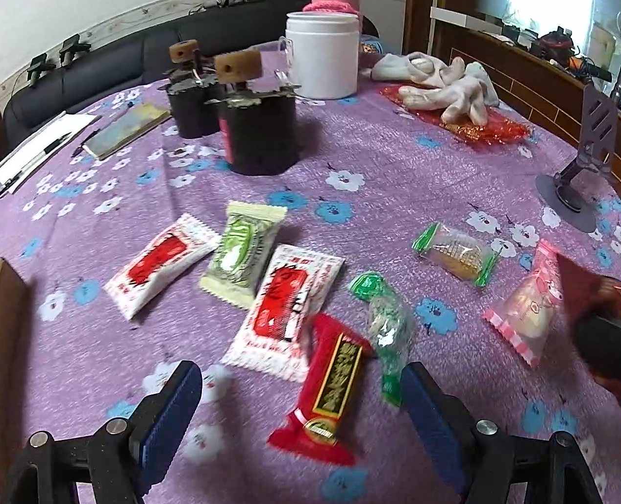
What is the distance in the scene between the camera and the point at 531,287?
0.133 meters

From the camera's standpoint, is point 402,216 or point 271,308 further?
point 402,216

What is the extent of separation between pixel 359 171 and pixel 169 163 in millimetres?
160

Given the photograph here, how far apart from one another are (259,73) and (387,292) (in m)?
0.169

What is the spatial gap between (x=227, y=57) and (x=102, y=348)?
20.0cm

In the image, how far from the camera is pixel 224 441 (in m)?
0.105

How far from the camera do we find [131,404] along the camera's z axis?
4.39 inches

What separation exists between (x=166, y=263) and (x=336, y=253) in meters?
0.095

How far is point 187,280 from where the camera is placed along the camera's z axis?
0.158 m

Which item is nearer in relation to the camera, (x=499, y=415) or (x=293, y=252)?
(x=499, y=415)

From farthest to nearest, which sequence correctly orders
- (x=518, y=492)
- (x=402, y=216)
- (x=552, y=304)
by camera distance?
1. (x=402, y=216)
2. (x=552, y=304)
3. (x=518, y=492)

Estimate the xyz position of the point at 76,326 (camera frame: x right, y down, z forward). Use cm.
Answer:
(-14.1, 4.1, 13.7)

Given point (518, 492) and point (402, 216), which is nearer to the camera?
point (518, 492)

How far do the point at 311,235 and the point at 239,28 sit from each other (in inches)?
50.74

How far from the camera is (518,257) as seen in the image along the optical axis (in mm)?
170

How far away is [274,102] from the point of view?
18.4 cm

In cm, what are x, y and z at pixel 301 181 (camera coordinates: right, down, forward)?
(-0.6, -5.1, 21.2)

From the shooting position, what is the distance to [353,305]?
150 millimetres

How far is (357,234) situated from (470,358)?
97mm

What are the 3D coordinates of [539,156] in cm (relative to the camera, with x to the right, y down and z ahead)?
(26.2, -11.8, 25.9)

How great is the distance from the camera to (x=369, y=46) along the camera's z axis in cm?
89.0

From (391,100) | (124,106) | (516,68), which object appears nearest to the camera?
(391,100)

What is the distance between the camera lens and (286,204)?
0.627ft
